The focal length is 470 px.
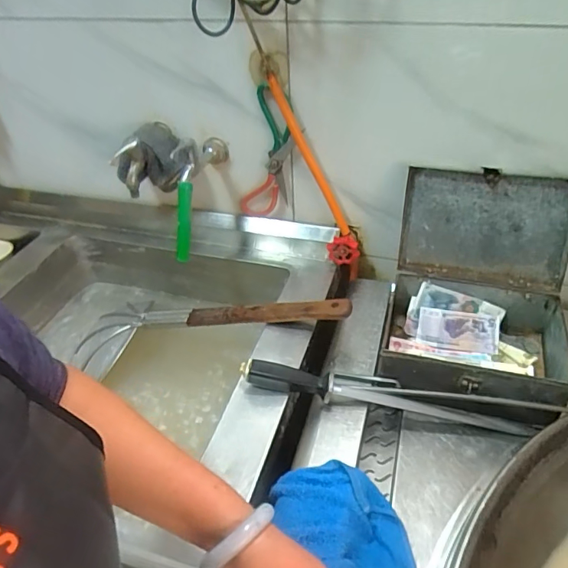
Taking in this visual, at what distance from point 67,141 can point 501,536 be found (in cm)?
79.0

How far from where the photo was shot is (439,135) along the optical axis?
1.974 ft

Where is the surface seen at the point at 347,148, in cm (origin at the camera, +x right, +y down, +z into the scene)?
(8.9, -19.1, 66.0)

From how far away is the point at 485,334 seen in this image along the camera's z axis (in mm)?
704

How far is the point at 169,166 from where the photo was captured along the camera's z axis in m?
0.695

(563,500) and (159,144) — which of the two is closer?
(563,500)

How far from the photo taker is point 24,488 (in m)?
0.205

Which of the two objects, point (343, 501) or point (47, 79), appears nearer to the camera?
point (343, 501)

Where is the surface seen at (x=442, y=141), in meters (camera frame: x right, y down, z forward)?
(0.207, -0.186, 0.608)

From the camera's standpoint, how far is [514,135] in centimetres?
56.5

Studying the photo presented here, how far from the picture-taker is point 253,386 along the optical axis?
0.649 metres

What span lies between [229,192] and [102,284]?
13.23 inches

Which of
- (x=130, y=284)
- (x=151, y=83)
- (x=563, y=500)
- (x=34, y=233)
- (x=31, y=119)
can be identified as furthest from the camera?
(x=130, y=284)

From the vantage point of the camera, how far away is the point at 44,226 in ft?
2.736

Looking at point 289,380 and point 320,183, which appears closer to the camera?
point 289,380

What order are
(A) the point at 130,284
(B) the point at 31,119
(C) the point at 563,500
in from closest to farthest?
(C) the point at 563,500 < (B) the point at 31,119 < (A) the point at 130,284

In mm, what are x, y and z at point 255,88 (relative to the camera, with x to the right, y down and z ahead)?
(-37, -249, 593)

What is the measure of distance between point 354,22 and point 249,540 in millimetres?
489

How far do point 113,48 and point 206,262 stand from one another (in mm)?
367

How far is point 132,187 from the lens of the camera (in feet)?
2.268

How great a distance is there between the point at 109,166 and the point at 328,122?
1.200 feet

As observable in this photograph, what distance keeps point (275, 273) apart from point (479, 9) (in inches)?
19.52

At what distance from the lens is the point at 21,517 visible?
7.91 inches
